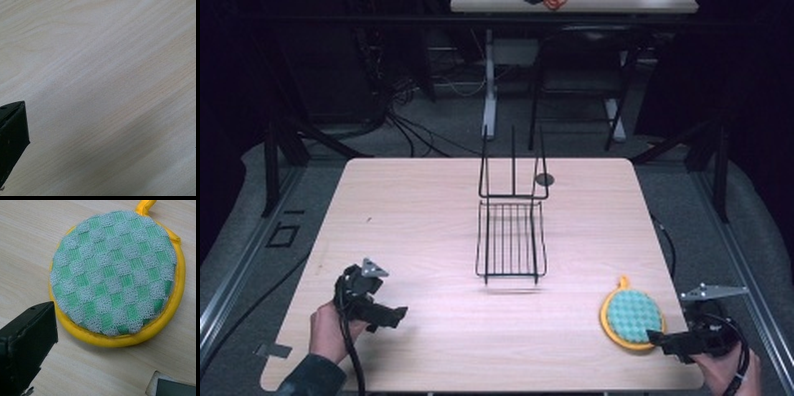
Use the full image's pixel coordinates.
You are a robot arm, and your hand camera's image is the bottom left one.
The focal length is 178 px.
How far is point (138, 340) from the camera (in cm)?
14.1
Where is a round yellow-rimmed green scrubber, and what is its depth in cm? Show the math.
Pixel: (113, 273)
Endpoints: (97, 214), (139, 342)
Apparent size = √((139 - 97)² + (342 - 214)²) = 135 px
True size ≈ 11.4 cm
Depth = focal length × true size / apparent size = 178 × 11.4 / 135 = 15.0 cm
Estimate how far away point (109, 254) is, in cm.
14.4
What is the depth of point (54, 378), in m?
0.152
